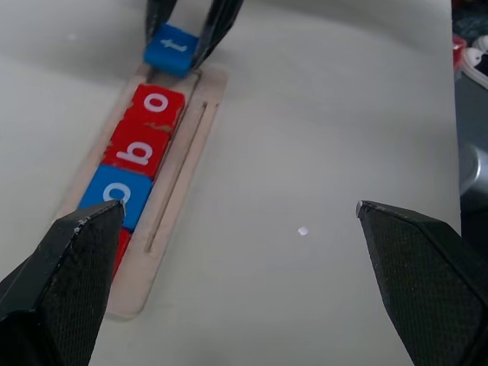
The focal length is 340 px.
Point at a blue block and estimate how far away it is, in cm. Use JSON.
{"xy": [113, 182], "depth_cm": 18.1}
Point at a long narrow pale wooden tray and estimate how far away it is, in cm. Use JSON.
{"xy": [204, 87], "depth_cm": 22.2}
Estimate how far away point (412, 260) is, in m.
0.07
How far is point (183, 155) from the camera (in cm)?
19.9
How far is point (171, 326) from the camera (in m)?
0.15
